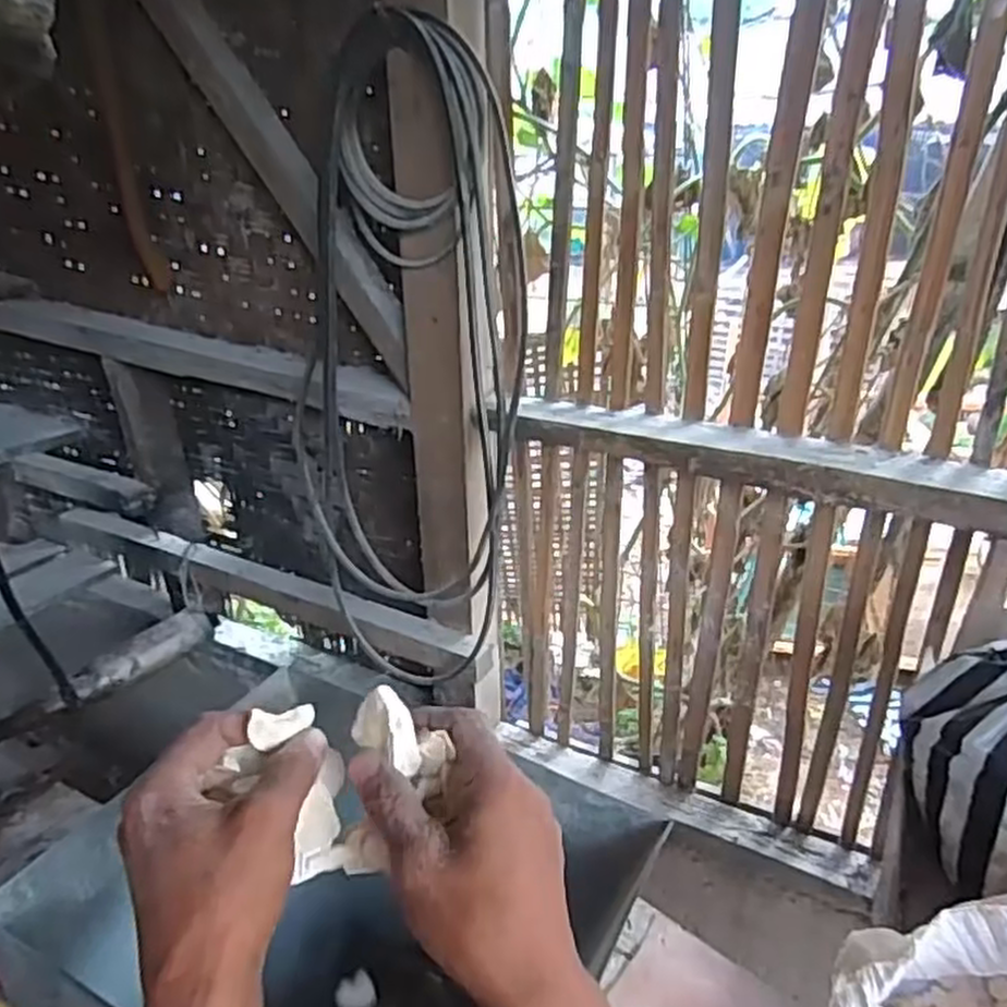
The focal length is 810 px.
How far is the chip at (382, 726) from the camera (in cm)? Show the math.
Endpoints: (355, 715), (422, 759)
True size ≈ 3.8 cm
Size in pixels = √((422 - 355)² + (759 - 715)²) = 80 px
Distance = focal length · true size / size in pixels = 810 · 3.8 / 80 = 38.5 cm
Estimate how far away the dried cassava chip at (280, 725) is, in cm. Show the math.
Endpoints: (245, 729), (314, 722)
True size ≈ 3.4 cm
Size in pixels = √((314 - 245)² + (729 - 722)²) = 69 px
Distance = focal length · true size / size in pixels = 810 · 3.4 / 69 = 39.9 cm
